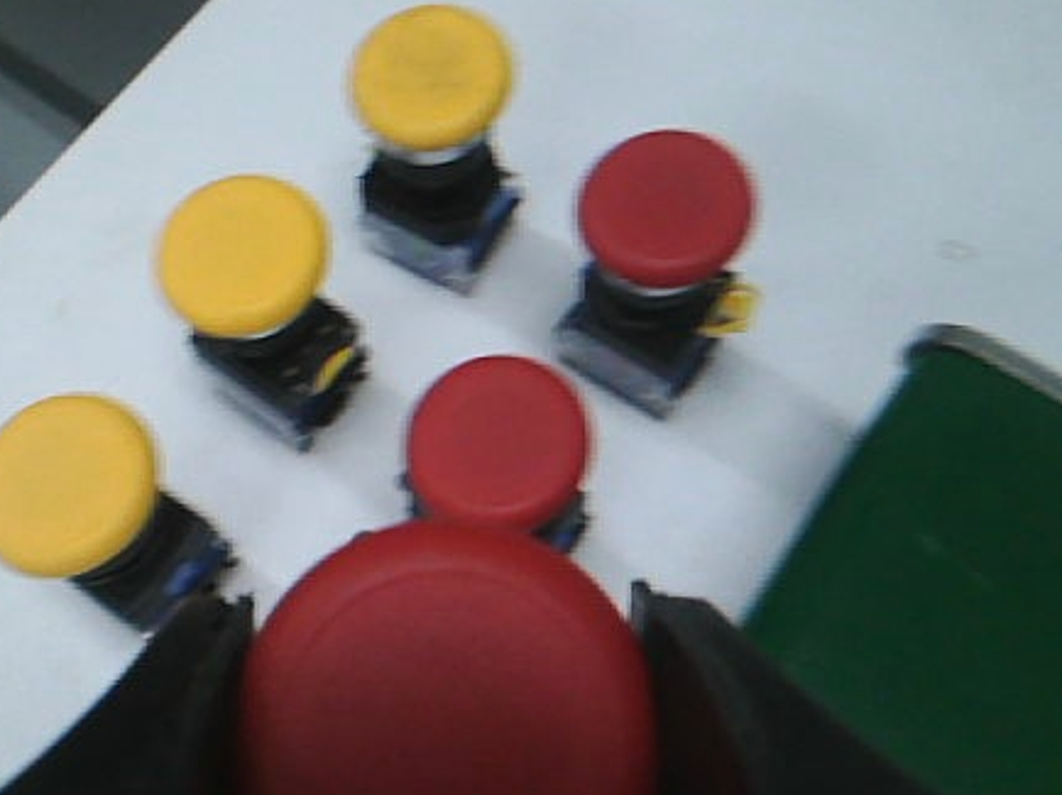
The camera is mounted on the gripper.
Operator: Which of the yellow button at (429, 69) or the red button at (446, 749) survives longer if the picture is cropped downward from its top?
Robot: the red button
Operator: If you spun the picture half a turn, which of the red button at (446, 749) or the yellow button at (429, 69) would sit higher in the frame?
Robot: the red button
